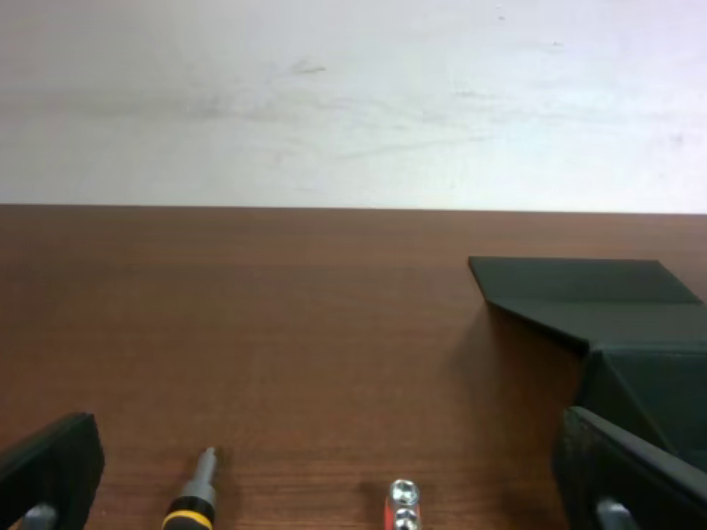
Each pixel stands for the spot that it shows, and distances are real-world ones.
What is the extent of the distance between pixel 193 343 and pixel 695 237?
589mm

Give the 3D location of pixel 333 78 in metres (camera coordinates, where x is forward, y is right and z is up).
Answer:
(0.562, -0.024, 0.219)

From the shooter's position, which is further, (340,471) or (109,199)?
(109,199)

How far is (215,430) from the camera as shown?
0.312 m

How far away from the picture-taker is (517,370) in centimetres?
37.9

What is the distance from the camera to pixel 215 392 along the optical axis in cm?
34.3

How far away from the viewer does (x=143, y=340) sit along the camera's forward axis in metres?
0.389

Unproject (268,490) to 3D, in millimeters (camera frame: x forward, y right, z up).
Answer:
(275, -50, -132)

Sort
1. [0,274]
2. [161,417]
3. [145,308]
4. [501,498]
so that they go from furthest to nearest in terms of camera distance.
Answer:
[0,274], [145,308], [161,417], [501,498]

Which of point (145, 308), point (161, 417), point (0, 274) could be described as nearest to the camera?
point (161, 417)

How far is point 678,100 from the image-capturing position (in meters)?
0.586

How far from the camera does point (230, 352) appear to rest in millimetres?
381

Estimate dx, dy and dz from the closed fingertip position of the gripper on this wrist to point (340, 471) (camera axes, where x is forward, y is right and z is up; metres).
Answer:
(0.196, -0.002, -0.092)

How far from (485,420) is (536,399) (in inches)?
1.88

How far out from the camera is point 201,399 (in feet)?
1.099

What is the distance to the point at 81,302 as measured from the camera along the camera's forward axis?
0.432 meters

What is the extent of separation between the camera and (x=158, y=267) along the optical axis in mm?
493

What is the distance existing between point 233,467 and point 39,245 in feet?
1.307

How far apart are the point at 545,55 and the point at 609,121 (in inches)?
4.69

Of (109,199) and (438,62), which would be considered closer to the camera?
(438,62)

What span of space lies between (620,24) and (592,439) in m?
0.605

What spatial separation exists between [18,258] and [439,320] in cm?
44.8

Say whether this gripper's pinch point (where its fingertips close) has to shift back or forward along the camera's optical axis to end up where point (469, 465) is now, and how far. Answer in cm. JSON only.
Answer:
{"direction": "forward", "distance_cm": 20.5}

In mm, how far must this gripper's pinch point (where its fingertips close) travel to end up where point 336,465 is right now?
218

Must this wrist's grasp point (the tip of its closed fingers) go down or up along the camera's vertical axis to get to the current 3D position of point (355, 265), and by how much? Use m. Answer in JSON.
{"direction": "up", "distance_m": 0.033}

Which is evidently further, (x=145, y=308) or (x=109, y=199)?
(x=109, y=199)

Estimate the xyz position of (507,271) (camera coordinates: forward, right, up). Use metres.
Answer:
(0.505, 0.159, -0.007)
